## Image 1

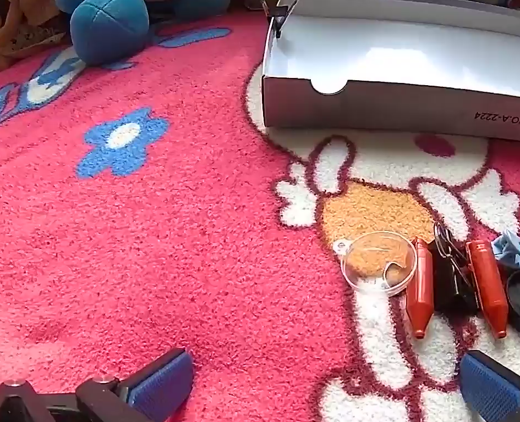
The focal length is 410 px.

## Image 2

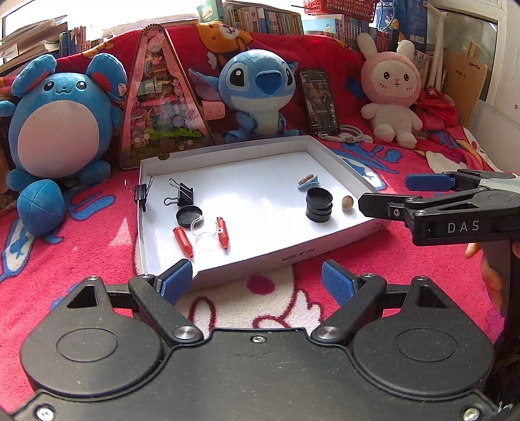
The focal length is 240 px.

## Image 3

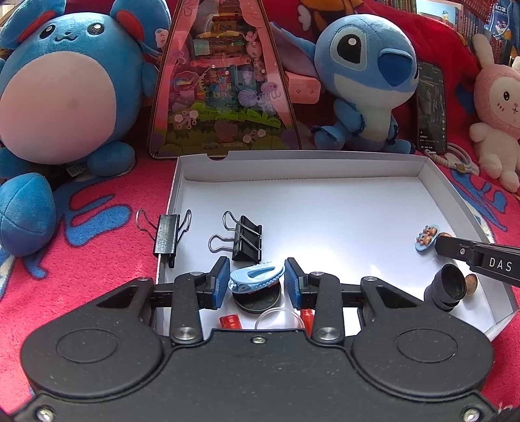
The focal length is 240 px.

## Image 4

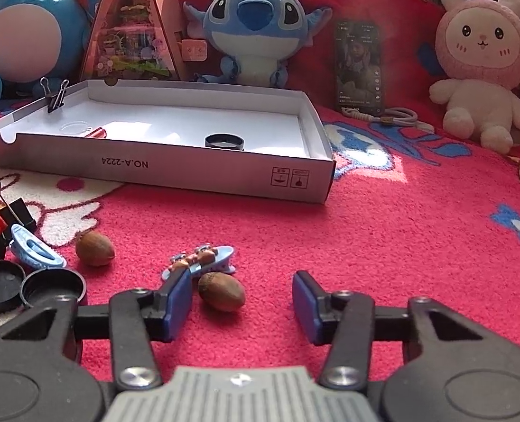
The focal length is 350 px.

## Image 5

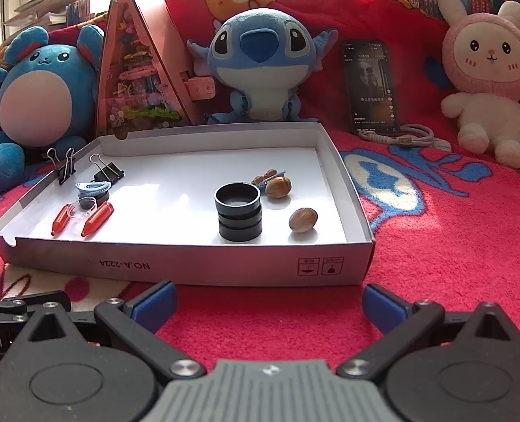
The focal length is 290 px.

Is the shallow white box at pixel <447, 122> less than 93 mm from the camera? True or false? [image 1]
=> false
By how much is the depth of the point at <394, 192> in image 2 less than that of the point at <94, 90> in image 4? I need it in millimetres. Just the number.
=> 66
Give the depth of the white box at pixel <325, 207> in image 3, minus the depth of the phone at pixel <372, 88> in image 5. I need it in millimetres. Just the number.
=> -182
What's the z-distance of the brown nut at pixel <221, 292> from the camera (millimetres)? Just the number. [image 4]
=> 157
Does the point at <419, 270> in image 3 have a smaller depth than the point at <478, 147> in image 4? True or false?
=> true
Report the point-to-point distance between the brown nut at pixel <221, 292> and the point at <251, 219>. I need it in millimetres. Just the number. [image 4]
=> 83
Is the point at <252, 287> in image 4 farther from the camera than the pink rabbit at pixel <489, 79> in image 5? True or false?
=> false
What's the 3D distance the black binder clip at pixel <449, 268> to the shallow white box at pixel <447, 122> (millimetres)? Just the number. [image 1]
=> 118
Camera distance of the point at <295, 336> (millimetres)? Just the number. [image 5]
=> 147
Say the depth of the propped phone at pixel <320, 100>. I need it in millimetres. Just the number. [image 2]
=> 519
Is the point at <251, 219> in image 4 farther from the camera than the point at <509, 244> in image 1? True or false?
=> true
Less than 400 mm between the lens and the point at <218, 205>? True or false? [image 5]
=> true
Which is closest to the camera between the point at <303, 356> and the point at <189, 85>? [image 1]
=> point at <303, 356>
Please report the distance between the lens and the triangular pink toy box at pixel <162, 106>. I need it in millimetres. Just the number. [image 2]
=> 362
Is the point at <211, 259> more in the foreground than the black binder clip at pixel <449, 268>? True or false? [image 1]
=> false
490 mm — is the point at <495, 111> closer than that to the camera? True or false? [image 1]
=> true
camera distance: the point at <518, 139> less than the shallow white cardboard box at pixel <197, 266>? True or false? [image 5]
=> false
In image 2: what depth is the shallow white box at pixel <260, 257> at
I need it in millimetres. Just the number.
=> 214
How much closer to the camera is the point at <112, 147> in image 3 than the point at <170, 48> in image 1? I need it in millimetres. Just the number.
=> 129
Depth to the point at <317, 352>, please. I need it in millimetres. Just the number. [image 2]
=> 52
